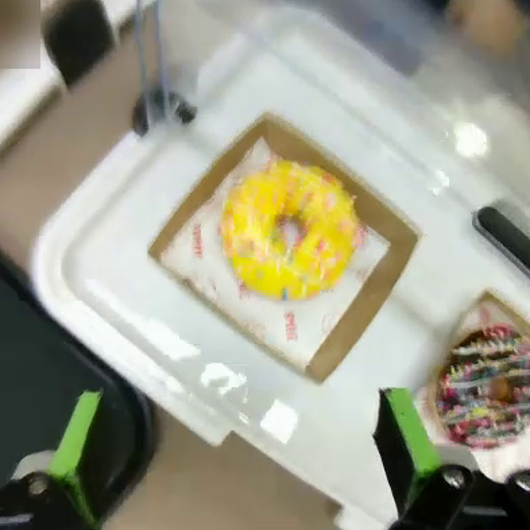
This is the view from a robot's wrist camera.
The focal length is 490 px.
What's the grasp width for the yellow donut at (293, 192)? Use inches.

I'd say 3.5 inches.

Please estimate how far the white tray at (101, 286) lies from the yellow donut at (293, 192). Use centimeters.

I'd say 14.6 centimeters.

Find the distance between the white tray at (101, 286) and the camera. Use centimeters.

I'd estimate 32.0 centimeters.

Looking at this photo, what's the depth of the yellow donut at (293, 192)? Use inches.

Depth: 12.7 inches.

